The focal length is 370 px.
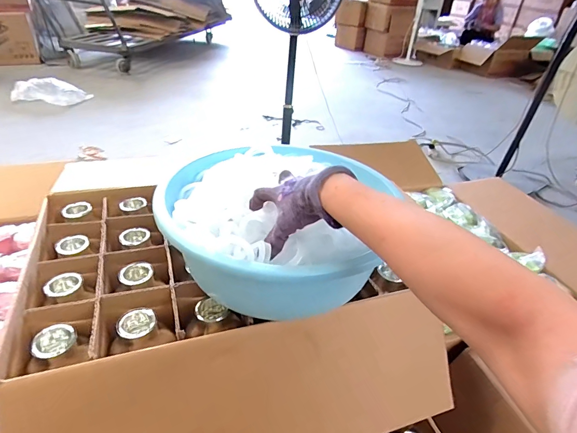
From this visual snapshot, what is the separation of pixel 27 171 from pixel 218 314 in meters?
0.96

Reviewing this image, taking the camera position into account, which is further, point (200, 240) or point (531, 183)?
point (531, 183)

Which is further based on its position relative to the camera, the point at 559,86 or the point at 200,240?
the point at 559,86

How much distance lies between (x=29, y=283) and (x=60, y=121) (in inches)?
87.58

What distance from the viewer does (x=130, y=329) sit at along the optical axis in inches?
19.44

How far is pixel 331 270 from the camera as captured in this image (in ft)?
1.36

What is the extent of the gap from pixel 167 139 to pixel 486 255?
82.80 inches

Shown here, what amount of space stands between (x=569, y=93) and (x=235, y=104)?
1.85 m

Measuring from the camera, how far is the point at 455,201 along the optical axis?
44.89 inches

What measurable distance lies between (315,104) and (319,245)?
6.546 feet

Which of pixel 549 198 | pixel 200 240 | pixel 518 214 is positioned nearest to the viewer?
pixel 200 240

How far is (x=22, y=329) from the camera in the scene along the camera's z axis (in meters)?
0.49

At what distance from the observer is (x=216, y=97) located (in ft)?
8.39

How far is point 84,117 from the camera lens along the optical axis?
2428 millimetres

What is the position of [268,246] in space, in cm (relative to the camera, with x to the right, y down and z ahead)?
(-2.4, 3.6, 43.7)

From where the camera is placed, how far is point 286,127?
4.568 ft

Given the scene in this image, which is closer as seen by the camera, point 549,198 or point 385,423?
point 385,423

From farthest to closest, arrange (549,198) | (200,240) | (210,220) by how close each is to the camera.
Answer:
(549,198), (210,220), (200,240)

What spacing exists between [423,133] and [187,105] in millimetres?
1596

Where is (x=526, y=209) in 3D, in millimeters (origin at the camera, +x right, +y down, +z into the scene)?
(766, -23, 1177)

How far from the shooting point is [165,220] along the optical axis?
0.46 meters

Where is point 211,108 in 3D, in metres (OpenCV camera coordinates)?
(-0.512, -0.719, 2.430)

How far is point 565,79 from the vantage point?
1.63 meters
